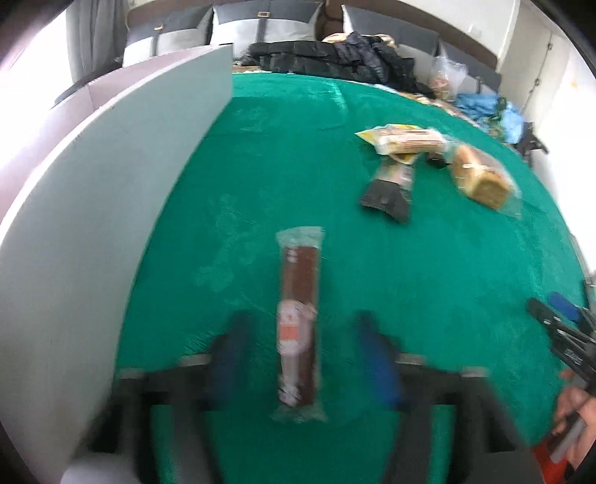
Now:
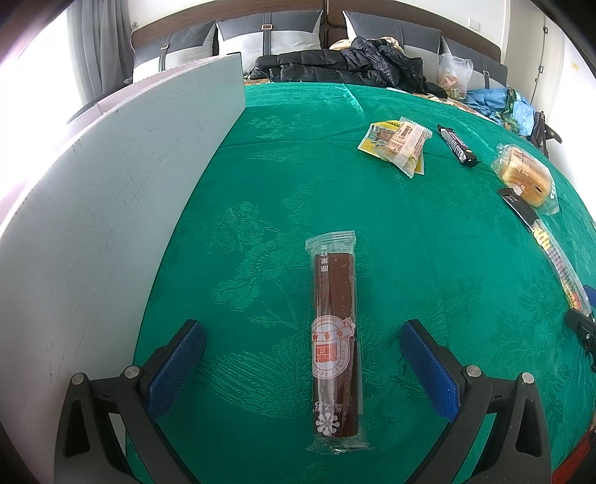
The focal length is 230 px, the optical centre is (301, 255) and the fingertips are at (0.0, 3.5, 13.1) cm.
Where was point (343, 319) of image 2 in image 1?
[305, 304]
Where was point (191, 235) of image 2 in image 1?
[174, 222]
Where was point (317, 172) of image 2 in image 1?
[294, 167]
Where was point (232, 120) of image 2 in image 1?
[218, 110]
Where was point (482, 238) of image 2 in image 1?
[444, 237]
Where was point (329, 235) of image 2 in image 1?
[297, 229]
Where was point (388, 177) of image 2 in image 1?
[360, 175]
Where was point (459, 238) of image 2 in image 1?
[421, 236]
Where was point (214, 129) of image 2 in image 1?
[201, 119]
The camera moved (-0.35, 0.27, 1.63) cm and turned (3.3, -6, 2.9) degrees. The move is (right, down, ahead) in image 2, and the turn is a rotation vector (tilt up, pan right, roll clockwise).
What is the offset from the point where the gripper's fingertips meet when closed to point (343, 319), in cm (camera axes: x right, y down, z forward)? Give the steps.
Same point in image 1: (305, 304)
Lens distortion: too large to triangulate
Depth ≈ 10.0 cm
Right of the camera ≈ 1.9 cm
Down from the camera ≈ 2.9 cm
From the fingertips = (right, down, depth) - fingertips = (1.9, 2.9, 10.0) - (0.0, 3.5, 13.1) = (1.9, -0.6, -3.1) cm
Would closing now pinch that exact spot? maybe
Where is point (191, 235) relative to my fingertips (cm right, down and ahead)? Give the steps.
Same point in image 1: (174, 222)
Lens distortion: too large to triangulate
Depth ≈ 15.0 cm
Right of the camera ≈ -7.8 cm
Down from the camera ≈ -1.4 cm
From the fingertips = (right, down, depth) - fingertips = (-7.8, -1.4, 15.0) - (0.0, 3.5, 13.1) = (-7.8, -4.9, 1.9) cm
Would closing now pinch that exact spot? no
